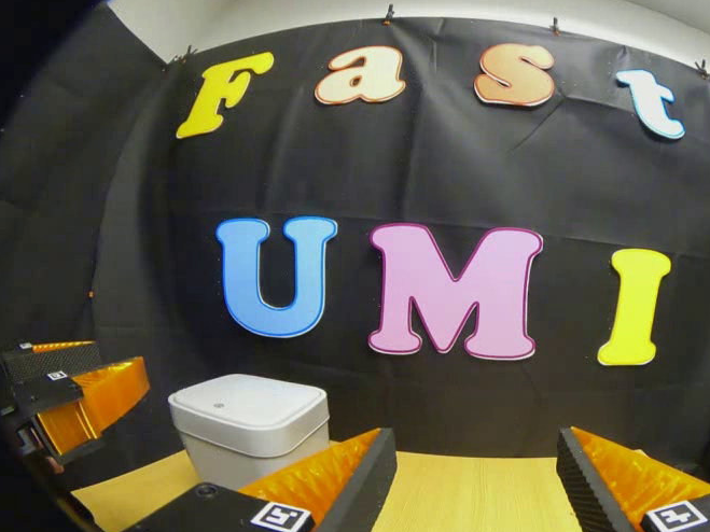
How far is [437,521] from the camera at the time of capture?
16.65 inches

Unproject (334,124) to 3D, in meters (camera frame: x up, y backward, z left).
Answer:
(0.391, -0.794, 0.073)

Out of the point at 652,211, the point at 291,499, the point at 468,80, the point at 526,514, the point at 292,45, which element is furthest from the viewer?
the point at 292,45

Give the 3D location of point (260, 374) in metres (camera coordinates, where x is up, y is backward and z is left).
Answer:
(-0.305, -0.845, 0.264)

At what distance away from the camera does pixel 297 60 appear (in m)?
0.859

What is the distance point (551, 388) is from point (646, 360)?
0.250m

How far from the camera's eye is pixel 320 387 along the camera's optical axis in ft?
2.596

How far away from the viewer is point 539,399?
62.9 centimetres

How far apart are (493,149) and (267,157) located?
560mm

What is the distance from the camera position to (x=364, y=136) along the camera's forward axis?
0.767 m

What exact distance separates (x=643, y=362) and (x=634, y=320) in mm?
125

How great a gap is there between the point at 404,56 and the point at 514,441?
1130 mm

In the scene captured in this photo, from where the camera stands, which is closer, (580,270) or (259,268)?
(580,270)

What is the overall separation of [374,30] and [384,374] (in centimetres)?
103.9

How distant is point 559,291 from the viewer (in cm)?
61.9

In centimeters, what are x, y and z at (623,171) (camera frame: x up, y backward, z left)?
(26.4, -58.2, -58.2)

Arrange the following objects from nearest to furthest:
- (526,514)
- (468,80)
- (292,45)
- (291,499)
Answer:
1. (291,499)
2. (526,514)
3. (468,80)
4. (292,45)

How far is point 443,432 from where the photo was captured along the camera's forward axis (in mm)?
704

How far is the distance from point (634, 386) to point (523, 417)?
0.284 metres

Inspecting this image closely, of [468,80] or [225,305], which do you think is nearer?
[468,80]

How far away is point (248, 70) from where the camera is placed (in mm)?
907

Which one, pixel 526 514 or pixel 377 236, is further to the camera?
pixel 377 236

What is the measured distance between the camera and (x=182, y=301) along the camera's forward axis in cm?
92.2
